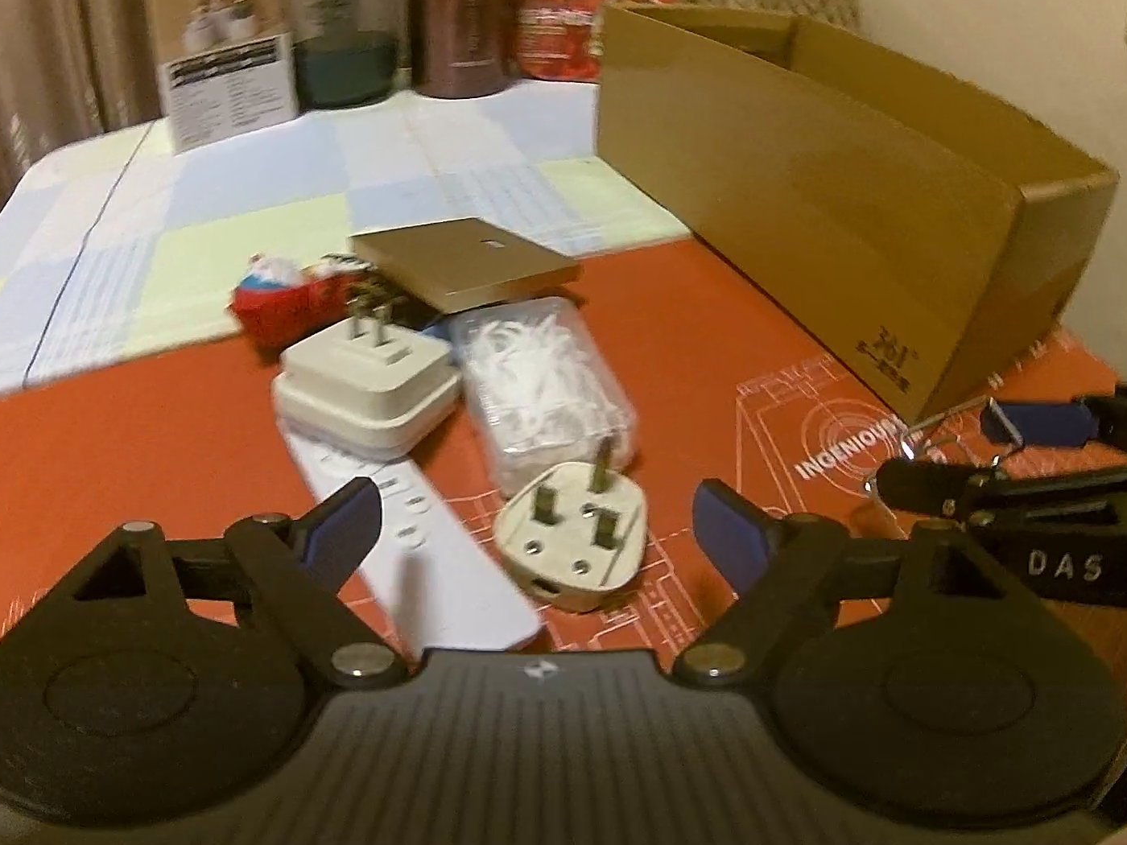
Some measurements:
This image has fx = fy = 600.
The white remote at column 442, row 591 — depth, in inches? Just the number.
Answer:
6.8
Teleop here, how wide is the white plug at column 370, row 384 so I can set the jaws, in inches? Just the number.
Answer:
2.8
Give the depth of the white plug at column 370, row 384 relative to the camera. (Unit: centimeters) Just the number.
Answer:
21.4
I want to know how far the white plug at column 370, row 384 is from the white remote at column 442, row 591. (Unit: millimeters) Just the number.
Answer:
80
